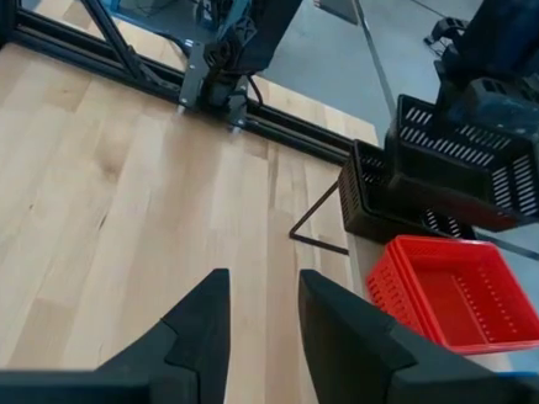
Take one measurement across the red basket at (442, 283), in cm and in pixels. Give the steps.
True size: about 16.1 cm
Edges: (369, 289), (529, 302)
Size in the image = sqrt((529 - 369)^2 + (302 - 289)^2) = 161 px
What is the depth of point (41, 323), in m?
0.41
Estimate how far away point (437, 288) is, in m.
0.45
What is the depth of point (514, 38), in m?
0.36
